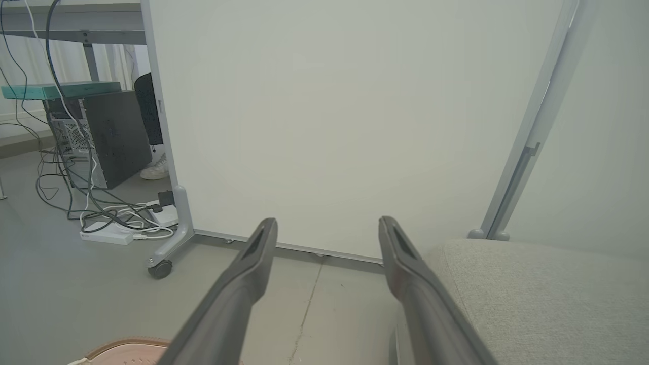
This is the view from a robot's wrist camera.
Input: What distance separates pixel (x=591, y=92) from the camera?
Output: 54.0 cm
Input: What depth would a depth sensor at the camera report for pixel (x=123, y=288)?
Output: 69.8 cm
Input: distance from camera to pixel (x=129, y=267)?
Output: 76.8 cm
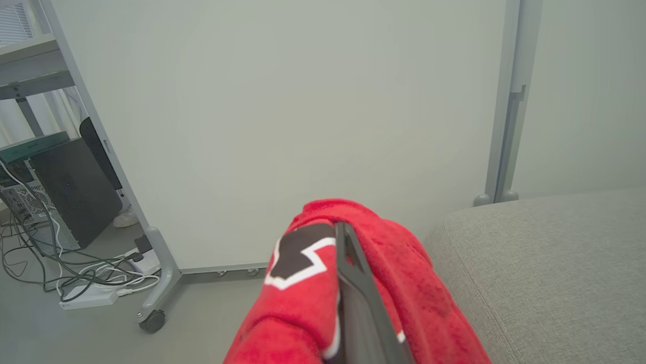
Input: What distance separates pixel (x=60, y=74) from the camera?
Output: 67.3 cm
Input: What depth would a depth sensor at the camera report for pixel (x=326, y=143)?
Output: 66.4 cm
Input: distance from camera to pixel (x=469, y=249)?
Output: 35.4 cm
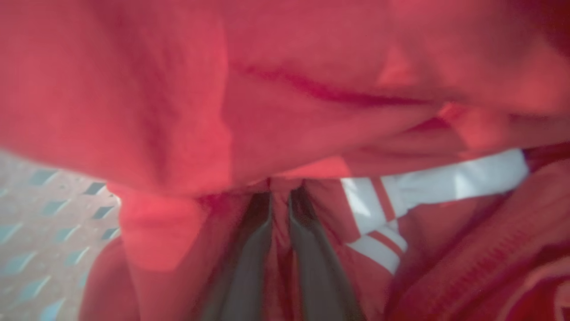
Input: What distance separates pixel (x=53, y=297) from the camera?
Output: 17.4 cm
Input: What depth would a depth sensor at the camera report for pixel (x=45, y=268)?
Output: 16.7 cm
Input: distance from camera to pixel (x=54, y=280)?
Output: 17.1 cm
